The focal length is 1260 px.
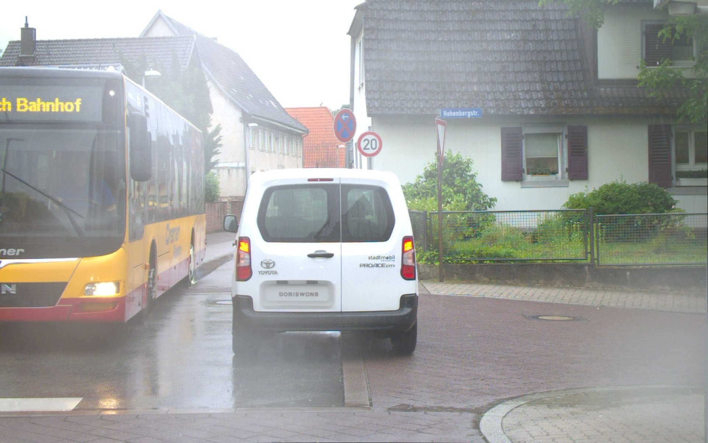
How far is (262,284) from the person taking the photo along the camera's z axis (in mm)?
11601

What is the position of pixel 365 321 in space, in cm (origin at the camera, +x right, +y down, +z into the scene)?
(12, 95, 1155)

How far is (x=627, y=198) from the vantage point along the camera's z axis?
1061 inches

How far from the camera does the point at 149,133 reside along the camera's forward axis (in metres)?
12.5

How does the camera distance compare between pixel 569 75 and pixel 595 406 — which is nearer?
pixel 595 406

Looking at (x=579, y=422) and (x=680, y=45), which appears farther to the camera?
(x=680, y=45)

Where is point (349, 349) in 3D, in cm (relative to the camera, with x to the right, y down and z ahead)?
(-2, 120, 1152)

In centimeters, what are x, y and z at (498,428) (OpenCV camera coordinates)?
(102, 146, 880)

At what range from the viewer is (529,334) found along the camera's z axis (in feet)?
46.9

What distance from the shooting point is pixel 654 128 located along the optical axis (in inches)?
1176

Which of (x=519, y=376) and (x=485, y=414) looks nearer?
(x=485, y=414)

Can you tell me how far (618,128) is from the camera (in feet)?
98.0

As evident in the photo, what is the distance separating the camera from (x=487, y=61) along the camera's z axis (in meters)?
30.6

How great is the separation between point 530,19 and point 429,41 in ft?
8.50

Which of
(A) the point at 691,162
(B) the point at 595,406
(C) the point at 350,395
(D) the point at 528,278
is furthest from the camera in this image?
(A) the point at 691,162

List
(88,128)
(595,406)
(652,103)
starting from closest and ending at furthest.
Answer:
1. (595,406)
2. (88,128)
3. (652,103)

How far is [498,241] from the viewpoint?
79.0ft

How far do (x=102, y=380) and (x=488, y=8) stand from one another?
2141 cm

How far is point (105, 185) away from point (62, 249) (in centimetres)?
129

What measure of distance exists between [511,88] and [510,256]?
1067 centimetres

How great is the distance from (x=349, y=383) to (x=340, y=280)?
932 mm

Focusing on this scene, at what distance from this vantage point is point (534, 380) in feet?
36.7

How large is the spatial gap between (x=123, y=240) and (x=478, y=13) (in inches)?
811
